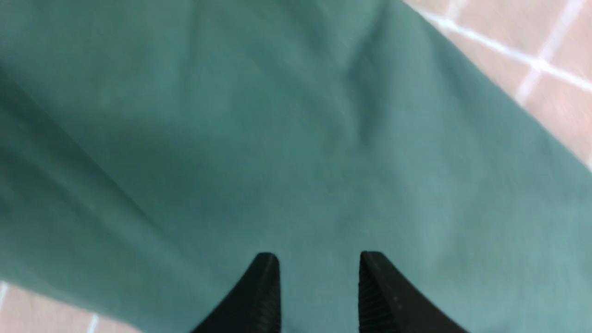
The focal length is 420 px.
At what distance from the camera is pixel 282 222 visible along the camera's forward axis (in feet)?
0.68

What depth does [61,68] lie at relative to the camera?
0.19 m

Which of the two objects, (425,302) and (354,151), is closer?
(425,302)

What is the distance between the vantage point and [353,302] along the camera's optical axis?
0.709ft

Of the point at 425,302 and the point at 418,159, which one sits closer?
the point at 425,302

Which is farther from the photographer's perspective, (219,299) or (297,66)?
(219,299)

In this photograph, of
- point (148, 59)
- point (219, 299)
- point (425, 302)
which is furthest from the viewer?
point (219, 299)

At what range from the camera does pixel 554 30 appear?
0.632 ft

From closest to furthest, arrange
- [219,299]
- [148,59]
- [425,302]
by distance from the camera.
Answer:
[425,302] < [148,59] < [219,299]

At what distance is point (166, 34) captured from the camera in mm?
185

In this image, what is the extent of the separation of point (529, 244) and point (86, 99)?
222mm

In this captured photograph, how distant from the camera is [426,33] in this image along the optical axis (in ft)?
0.61

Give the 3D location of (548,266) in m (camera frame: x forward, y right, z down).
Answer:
(0.213, 0.123, 0.047)

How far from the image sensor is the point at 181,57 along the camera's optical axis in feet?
0.62

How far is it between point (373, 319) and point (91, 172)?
0.16 meters

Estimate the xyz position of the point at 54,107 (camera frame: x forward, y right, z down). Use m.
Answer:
(0.192, -0.114, -0.030)

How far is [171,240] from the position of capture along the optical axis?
208 mm

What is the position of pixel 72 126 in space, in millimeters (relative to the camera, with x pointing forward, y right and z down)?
(194, -107, -22)

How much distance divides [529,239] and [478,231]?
26 mm

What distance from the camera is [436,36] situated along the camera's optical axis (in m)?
0.19

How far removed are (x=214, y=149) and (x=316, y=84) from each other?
2.22 inches

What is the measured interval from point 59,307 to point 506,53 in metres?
0.25

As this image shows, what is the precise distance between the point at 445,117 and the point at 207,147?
0.366ft
